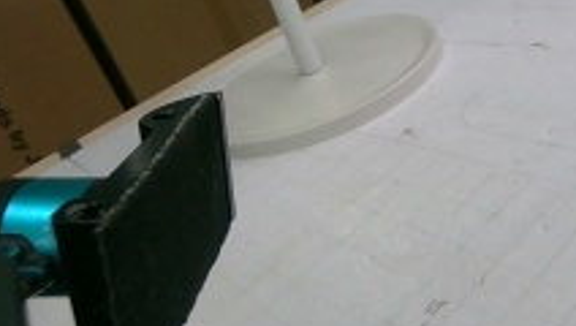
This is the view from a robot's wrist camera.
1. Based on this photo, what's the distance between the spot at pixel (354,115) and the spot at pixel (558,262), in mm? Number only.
187
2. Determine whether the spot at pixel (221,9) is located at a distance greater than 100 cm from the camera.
yes
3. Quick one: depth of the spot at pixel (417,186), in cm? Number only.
30.3
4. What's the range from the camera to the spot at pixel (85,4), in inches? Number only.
74.9
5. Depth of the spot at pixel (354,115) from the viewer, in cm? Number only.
38.3
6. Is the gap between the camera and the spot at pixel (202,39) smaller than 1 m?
no
